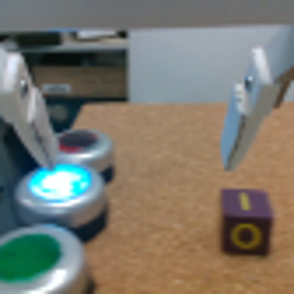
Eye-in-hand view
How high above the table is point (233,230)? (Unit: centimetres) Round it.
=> 2
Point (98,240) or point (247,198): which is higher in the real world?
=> point (247,198)
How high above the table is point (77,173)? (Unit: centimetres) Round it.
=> 4
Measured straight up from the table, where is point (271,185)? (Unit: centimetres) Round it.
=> 0
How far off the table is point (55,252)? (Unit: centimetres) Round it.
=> 4
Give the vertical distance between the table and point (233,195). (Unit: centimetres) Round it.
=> 4
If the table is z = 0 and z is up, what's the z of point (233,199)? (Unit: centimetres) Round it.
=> 4
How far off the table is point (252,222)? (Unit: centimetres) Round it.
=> 3
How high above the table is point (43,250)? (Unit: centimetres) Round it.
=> 4
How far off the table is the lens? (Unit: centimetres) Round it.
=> 20
